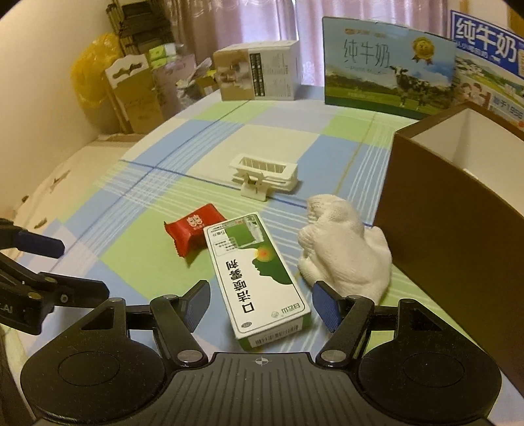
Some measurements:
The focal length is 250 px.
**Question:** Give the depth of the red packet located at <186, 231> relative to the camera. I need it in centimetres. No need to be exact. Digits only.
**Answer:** 23

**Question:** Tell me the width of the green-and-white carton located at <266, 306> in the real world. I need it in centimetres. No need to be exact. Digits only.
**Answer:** 5

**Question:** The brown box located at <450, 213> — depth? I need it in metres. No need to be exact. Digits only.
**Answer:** 0.13

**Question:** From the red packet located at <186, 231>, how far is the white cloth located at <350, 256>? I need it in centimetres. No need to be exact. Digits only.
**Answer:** 15

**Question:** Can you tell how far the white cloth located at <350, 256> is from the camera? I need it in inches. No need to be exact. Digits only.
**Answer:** 7

